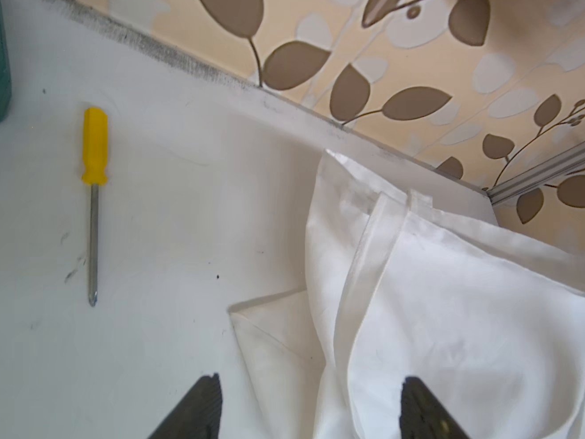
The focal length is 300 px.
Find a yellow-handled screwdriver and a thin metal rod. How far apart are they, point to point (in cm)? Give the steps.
Yellow-handled screwdriver: pixel (95, 133), depth ≈ 25.7 cm
Thin metal rod: pixel (95, 187), depth ≈ 25.2 cm
Gap across the image ≈ 4.4 cm
Depth gap = 25.7 − 25.2 = 0.5 cm
Straight-line distance = √(gap across the image² + depth gap²) = √(4.4² + 0.5²) = 4.4 cm
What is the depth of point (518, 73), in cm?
47.2
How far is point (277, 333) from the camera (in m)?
0.298
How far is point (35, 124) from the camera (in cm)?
24.9
